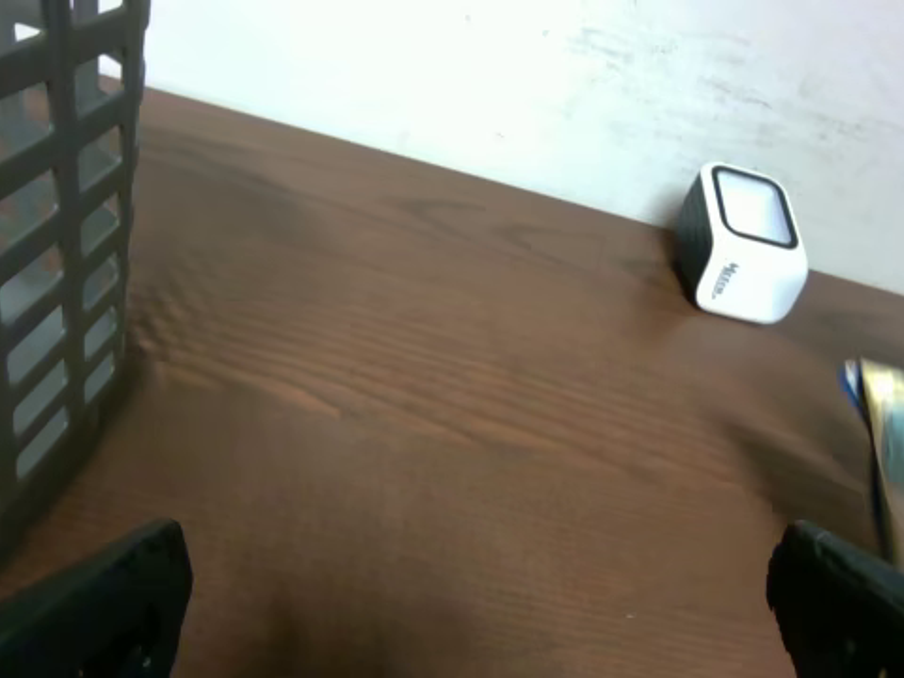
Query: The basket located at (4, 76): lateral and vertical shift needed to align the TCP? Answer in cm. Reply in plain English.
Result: You point straight at the basket after moving 9.7 cm to the left and 6.6 cm up.
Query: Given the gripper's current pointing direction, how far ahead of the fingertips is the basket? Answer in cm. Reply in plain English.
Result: To be level with the basket, the gripper must still advance 6.6 cm.
